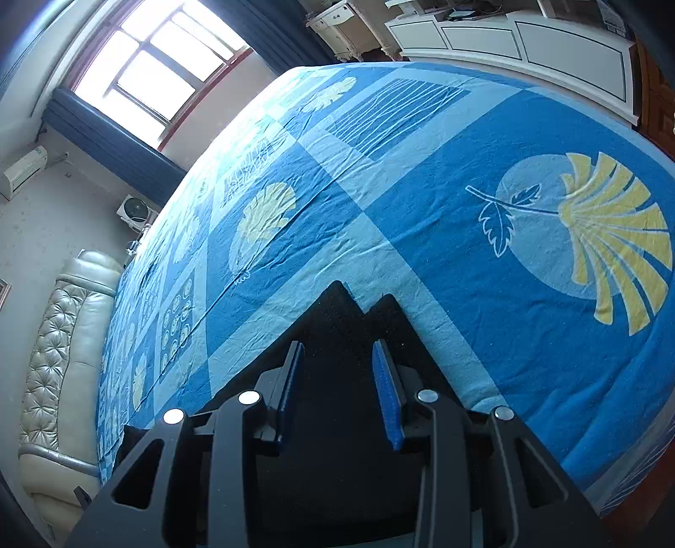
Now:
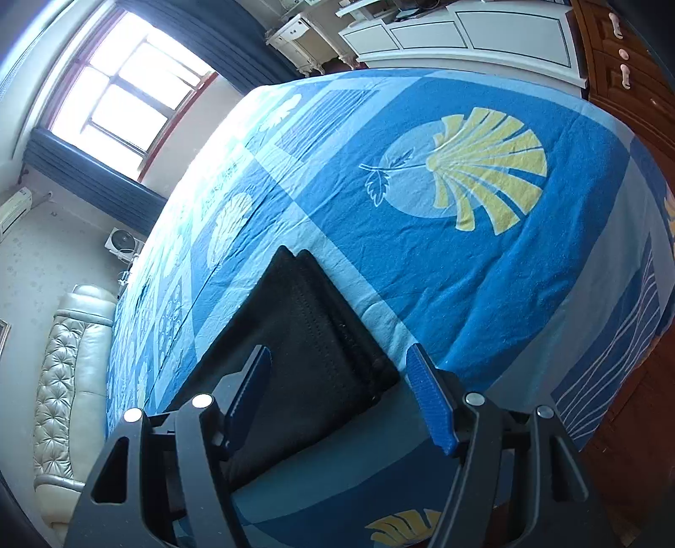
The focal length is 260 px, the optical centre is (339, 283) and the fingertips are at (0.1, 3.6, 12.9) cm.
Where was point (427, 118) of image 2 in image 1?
[548, 147]
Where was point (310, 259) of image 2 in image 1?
[395, 309]
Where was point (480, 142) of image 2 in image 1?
[615, 204]
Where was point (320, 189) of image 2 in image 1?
[406, 206]
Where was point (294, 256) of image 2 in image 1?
[356, 300]
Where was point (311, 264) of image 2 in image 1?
[396, 317]
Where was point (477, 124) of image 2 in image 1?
[608, 177]
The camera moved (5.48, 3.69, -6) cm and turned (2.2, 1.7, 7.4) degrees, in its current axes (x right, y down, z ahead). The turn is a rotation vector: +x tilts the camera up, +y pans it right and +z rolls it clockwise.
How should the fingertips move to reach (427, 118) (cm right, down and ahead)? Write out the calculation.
In image 1: (548, 147)
Lens distortion: too large to triangulate
Estimated depth ~ 19.0 cm
Right of the camera ~ 7.9 cm
Down from the camera ~ -15.0 cm
Offset = (right, down, depth) - fingertips = (7.9, -15.0, 19.0) - (0.1, 3.6, 12.9) = (7.8, -18.6, 6.1) cm
If I closed now, would that point be between the fingertips? no
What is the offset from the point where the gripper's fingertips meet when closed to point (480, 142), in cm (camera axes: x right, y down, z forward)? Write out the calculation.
In image 1: (615, 204)
Lens distortion: too large to triangulate
Estimated depth ~ 14.9 cm
Right of the camera ~ 10.3 cm
Down from the camera ~ -10.4 cm
Offset = (right, down, depth) - fingertips = (10.3, -10.4, 14.9) - (0.1, 3.6, 12.9) = (10.2, -14.0, 2.0) cm
If I closed now, would that point be between the fingertips? no
